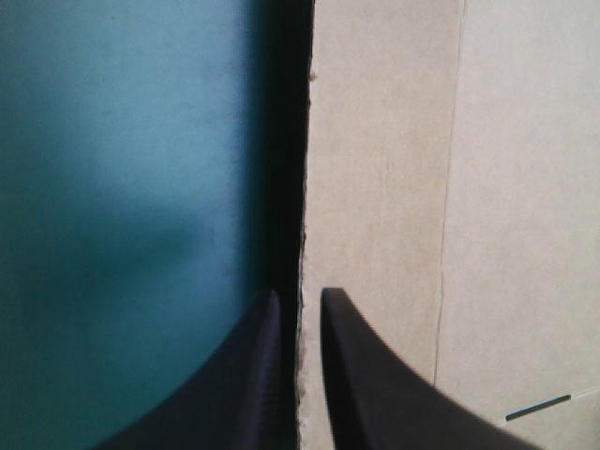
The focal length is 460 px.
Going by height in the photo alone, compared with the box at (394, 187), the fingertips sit lower.
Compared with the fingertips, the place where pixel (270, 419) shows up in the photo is lower.
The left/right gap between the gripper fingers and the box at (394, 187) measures 4.4 centimetres right.
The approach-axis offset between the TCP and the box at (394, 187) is 10.0 centimetres.
